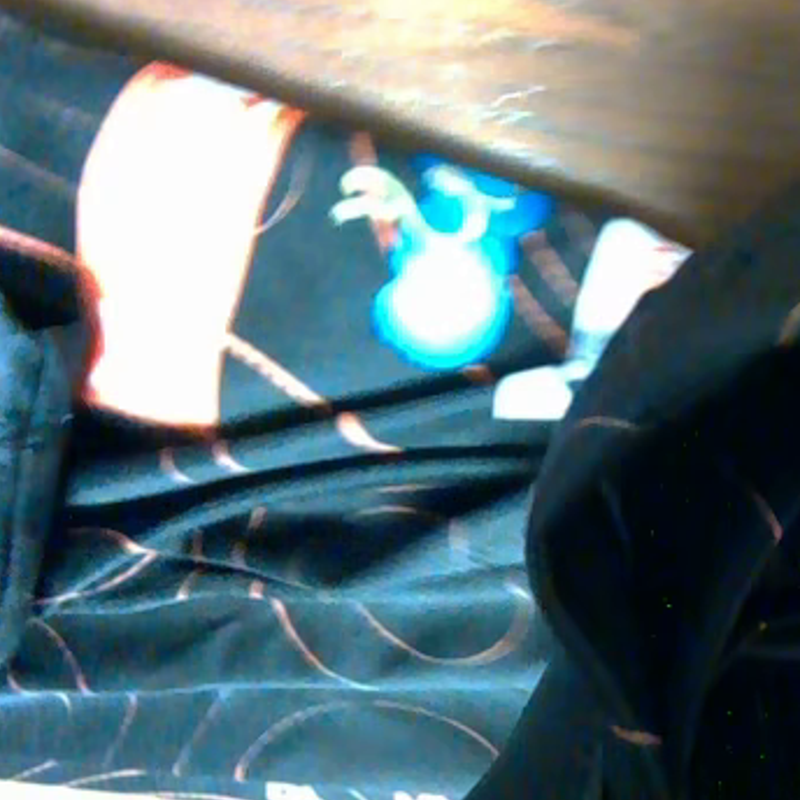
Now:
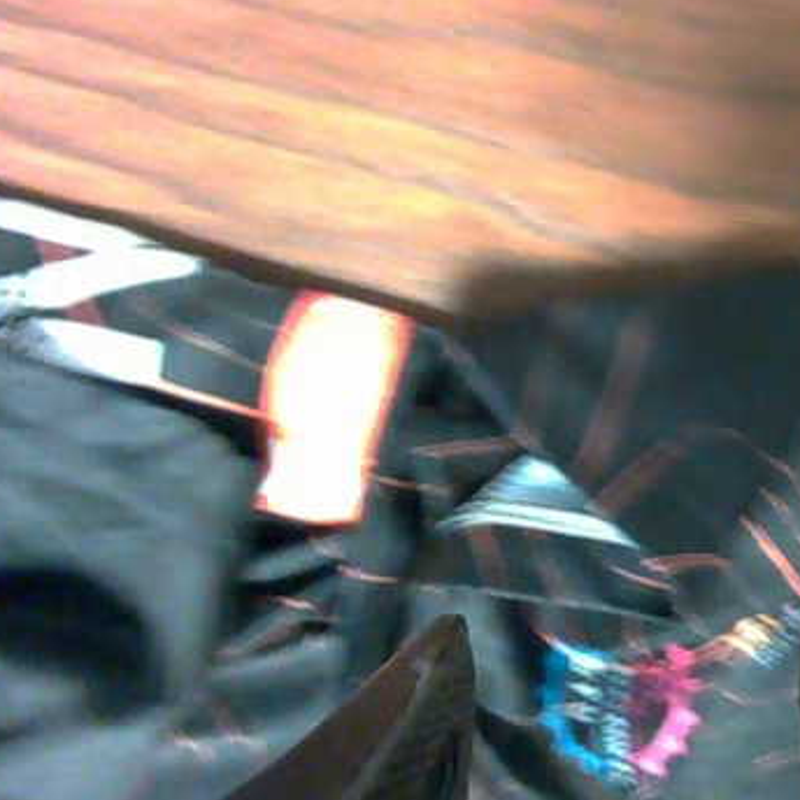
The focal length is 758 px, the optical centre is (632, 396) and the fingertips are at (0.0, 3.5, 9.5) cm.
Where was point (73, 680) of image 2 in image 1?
out of view
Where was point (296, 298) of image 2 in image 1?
[136, 75]
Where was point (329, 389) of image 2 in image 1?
[178, 234]
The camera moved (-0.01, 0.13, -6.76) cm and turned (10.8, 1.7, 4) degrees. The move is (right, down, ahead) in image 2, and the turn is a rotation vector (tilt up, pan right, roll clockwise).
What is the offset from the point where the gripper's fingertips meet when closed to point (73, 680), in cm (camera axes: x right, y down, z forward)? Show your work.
In image 1: out of view, so can't triangulate
Estimated depth ≈ 17.0 cm
Right of the camera ≈ -12.7 cm
Down from the camera ≈ 6.5 cm
From the fingertips = (right, down, depth) - fingertips = (-12.7, 6.5, 17.0) - (0.0, 3.5, 9.5) = (-12.7, 3.0, 7.5) cm
Between the fingers? no
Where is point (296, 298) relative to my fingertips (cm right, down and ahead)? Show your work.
In image 1: (136, 75)
Lens distortion: small
Without the rotation = (136, 75) rotated by (-10.8, -1.7, -4) degrees = (116, 262)
Parallax in x = 116 - 296 = -180 px
Pixels from centre = 116 - 632 = -516 px
Depth = (focal length * move right - pixels from centre * move ahead) / parallax = (758 * (-0.01) - (-516) * (-6.76)) / (-180) = (-7.58 - 3488.16) / (-180) = -3495.74 / (-180) = 19.4 cm
Right of the camera = (x - centre x) * depth / focal length = (296 - 632) * 19.4 / 758 = -8.6 cm
Down from the camera = (y - centre y) * depth / focal length = (298 - 396) * 19.4 / 758 = -2.5 cm
From the fingertips = (right, down, depth) - fingertips = (-8.6, -2.5, 19.4) - (0.0, 3.5, 9.5) = (-8.6, -6.0, 9.9) cm
Between the fingers? no
